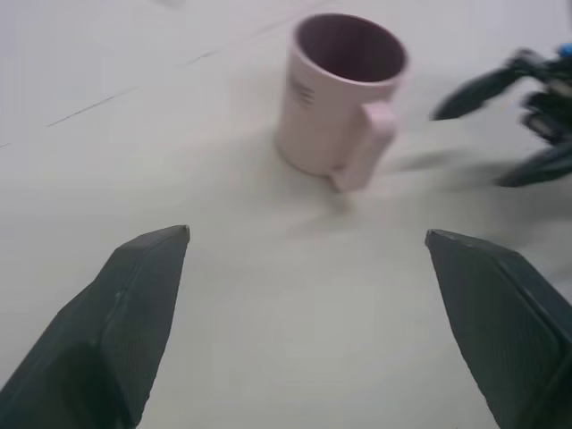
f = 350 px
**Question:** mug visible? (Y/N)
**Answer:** Y

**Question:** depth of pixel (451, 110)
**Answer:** Estimated at 28.9 centimeters.

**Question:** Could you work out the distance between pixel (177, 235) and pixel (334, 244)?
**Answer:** Roughly 16.7 centimeters.

